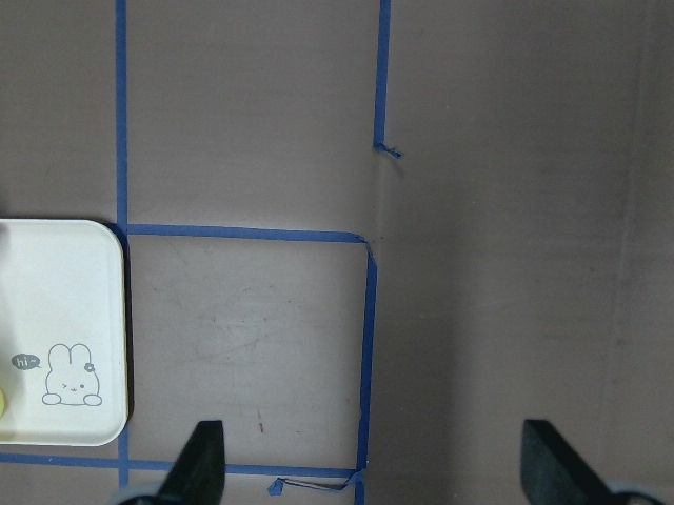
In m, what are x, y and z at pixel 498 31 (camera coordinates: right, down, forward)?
(0.145, -0.204, 0.444)

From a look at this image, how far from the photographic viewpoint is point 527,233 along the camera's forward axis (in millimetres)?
464

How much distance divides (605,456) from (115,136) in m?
0.571

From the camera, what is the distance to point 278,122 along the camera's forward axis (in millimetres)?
454

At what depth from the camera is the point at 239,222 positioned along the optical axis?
1.523 ft

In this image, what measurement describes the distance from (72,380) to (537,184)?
0.488m

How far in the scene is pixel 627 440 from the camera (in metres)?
0.488

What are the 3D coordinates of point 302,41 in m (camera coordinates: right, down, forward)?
(-0.034, -0.195, 0.445)

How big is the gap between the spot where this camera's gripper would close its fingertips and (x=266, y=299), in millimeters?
323

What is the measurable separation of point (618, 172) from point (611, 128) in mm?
41

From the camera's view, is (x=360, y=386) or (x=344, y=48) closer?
(x=344, y=48)

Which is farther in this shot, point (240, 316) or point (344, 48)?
point (240, 316)

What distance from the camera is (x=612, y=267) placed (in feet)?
1.535

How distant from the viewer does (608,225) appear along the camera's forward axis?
0.463 metres

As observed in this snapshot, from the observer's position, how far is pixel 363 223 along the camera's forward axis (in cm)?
46.4

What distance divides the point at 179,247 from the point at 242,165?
0.099 meters

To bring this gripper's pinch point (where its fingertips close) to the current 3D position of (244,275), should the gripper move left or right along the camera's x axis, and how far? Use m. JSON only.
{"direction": "left", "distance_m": 0.104}

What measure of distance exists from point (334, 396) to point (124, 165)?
299 mm

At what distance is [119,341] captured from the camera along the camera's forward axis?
475mm

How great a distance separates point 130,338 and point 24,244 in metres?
0.133

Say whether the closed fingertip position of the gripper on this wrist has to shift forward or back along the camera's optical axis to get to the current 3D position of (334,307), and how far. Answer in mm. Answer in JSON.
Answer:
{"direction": "forward", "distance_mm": 313}

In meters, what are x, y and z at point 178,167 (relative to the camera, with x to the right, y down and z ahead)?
(-0.151, -0.082, 0.459)

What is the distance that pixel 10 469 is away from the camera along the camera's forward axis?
493 mm

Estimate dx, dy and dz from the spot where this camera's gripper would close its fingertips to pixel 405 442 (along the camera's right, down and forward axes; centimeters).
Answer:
(5.4, 13.1, 32.8)

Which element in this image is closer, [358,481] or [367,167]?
[367,167]
